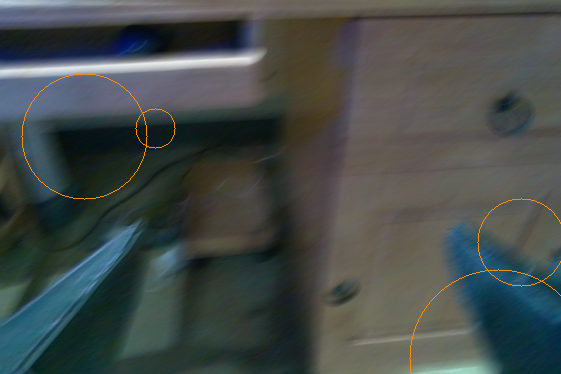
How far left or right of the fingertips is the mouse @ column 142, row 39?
My estimate is 13.4 cm left.
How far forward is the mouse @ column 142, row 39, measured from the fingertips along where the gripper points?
31.3 cm more.
